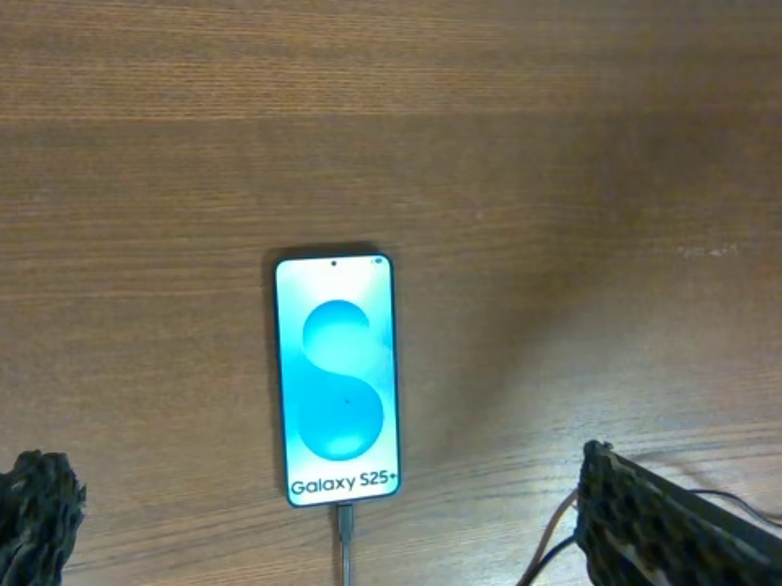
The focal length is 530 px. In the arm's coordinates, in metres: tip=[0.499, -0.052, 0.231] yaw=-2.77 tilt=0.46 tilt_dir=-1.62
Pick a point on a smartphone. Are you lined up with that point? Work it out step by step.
Smartphone: at (333, 290)
Going straight down, the gripper lands at: (252, 334)
Offset right in the picture ≈ 0.049 m
Offset up in the picture ≈ 0.028 m
Picture right, in the arm's axes = (cos(yaw), sin(yaw)) = (cos(-2.77), sin(-2.77)) = (-0.932, -0.363)
Picture up, in the arm's axes = (-sin(yaw), cos(yaw)) = (0.363, -0.932)
Move = offset right × picture right + offset up × picture up = 0.049 × (-0.932, -0.363) + 0.028 × (0.363, -0.932) = (-0.036, -0.044) m
New position = tip + move = (0.499, -0.052) + (-0.036, -0.044) = (0.463, -0.096) m
Length of the move = √((-0.036)² + (-0.044)²) = 0.057 m
Lined up (within 0.02 m)? 0.057 ≥ 0.02, so no
